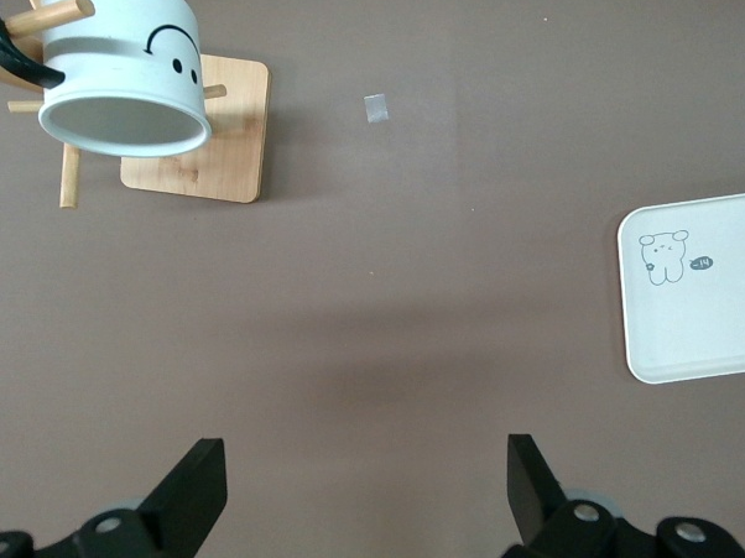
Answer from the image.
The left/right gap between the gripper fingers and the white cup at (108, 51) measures 6.1 in to the left.
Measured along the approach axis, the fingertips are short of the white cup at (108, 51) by 4.7 in.
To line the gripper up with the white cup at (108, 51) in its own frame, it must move 6.8 in up.
